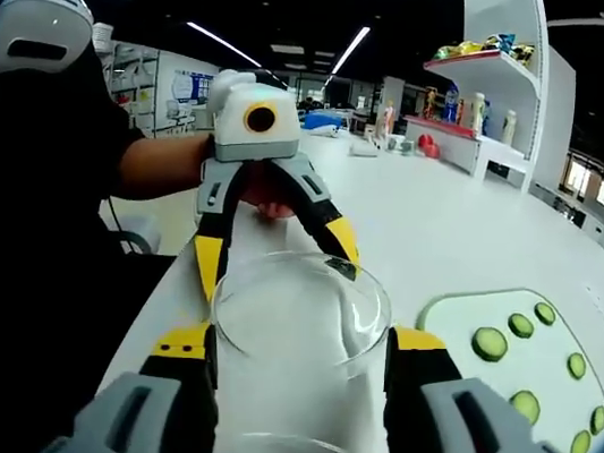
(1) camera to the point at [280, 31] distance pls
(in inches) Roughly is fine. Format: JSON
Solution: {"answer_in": 154}
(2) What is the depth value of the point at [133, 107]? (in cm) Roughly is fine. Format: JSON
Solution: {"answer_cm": 329}
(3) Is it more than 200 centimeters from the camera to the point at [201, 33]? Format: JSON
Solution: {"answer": true}
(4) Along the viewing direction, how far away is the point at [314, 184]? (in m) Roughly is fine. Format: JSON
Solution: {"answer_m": 0.21}
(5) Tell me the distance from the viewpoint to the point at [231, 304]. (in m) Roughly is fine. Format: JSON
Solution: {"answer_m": 0.15}
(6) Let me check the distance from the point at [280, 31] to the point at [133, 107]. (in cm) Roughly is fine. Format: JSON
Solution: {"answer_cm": 347}
